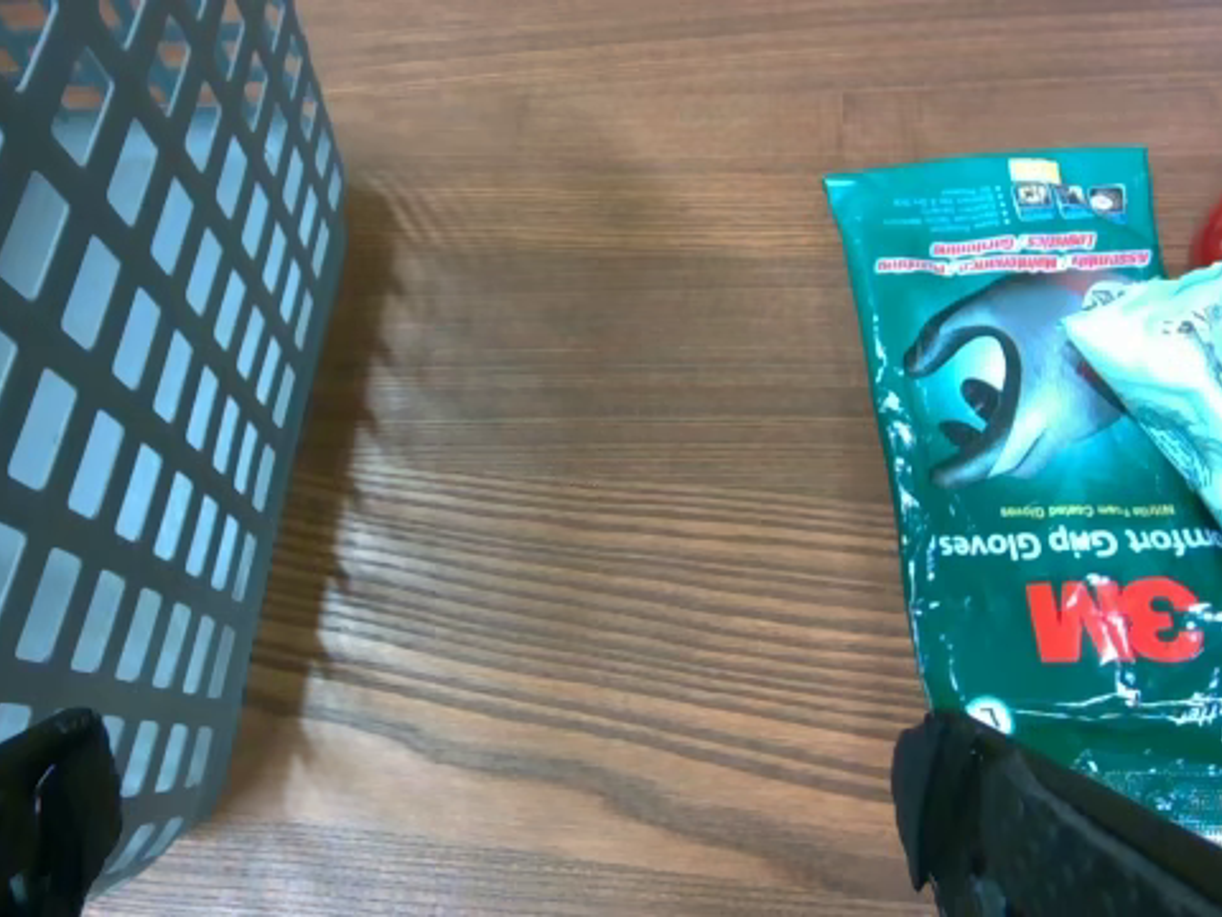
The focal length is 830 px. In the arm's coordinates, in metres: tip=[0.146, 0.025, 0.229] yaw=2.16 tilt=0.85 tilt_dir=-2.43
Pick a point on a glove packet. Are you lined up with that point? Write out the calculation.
Glove packet: pixel (1050, 485)
Going straight down, the gripper lands at: (602, 782)
Gap right in the image ~ 0.179 m
Gap up in the image ~ 0.109 m
Image right, in the arm's axes = (cos(yaw), sin(yaw)) = (cos(2.16), sin(2.16)) = (-0.556, 0.831)
Image up, in the arm's axes = (-sin(yaw), cos(yaw)) = (-0.831, -0.556)
Move = gap right * image right + gap up * image up = 0.179 * (-0.556, 0.831) + 0.109 * (-0.831, -0.556) = (-0.190, 0.088) m
New position = tip + move = (0.146, 0.025) + (-0.190, 0.088) = (-0.044, 0.113) m
Distance to move = sqrt((-0.190)**2 + 0.088**2) = 0.209 m
Lined up (within 0.02 m)? 0.209 >= 0.02, so no
